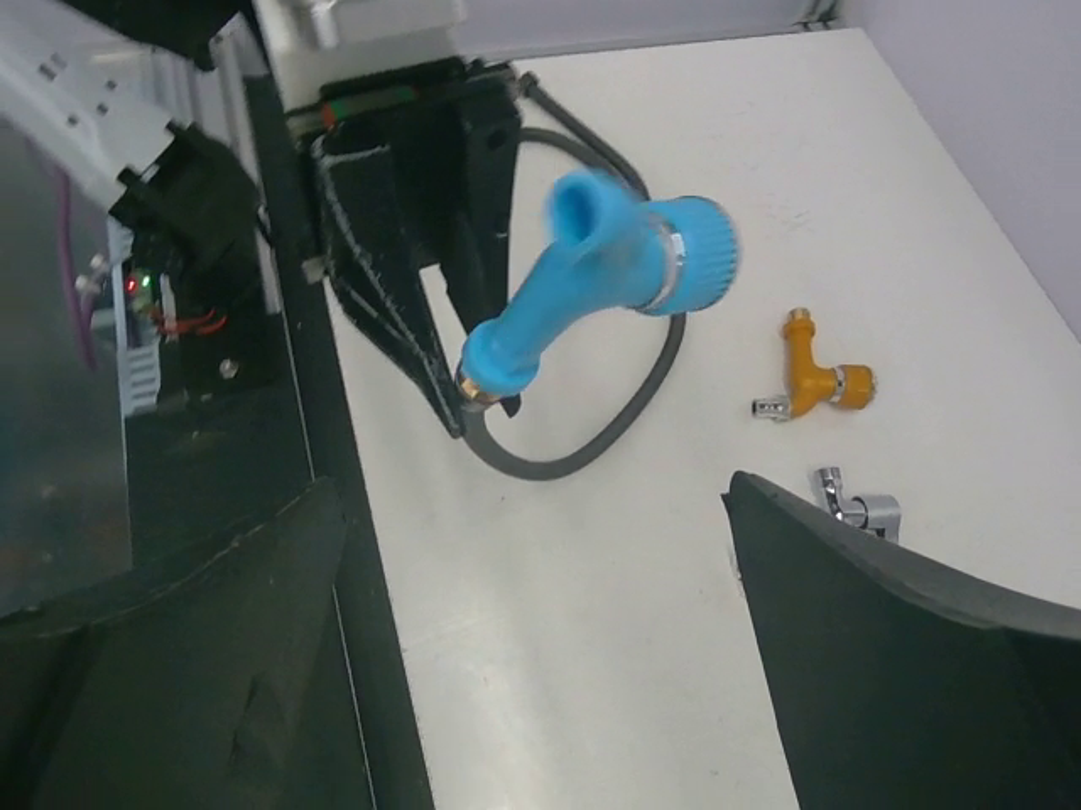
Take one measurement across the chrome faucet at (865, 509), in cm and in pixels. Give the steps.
Physical span ~ 7.1 cm
Edges: (816, 482), (899, 527)
Span in the image = sqrt((899 - 816)**2 + (527 - 482)**2) = 94 px
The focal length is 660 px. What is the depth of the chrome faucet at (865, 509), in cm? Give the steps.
Depth = focal length * physical span / span in the image = 660 * 7.1 / 94 = 49.9 cm
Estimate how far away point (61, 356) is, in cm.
51.2
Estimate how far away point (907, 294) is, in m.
0.650
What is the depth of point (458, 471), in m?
0.517
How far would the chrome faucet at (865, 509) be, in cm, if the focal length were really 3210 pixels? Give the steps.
Depth = focal length * physical span / span in the image = 3210 * 7.1 / 94 = 242.5 cm
